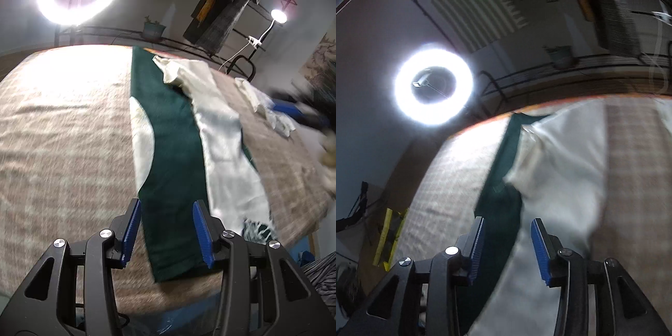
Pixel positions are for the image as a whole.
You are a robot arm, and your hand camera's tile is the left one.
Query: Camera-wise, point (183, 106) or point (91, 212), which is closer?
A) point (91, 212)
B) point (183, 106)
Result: A
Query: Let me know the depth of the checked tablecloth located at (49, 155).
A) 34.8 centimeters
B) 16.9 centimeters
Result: B
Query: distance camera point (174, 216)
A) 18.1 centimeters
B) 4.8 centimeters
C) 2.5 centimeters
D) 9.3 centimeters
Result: A
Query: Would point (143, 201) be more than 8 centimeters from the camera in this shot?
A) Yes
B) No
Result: A
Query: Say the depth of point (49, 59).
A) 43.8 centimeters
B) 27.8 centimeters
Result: B
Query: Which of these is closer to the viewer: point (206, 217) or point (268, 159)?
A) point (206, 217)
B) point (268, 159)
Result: A
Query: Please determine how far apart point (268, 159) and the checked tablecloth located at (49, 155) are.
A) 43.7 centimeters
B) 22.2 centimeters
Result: A
